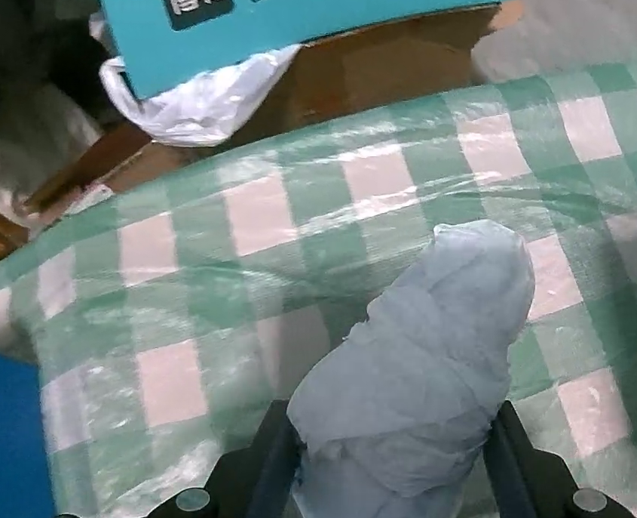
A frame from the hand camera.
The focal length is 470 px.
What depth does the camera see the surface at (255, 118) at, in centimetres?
41.9 centimetres.
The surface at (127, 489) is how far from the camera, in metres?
0.175 metres.
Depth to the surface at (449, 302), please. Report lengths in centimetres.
10.0 centimetres.
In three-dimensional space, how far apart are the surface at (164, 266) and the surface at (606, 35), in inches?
37.3 inches.
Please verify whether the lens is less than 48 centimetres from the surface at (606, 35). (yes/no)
No.
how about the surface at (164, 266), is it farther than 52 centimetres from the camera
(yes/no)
No.
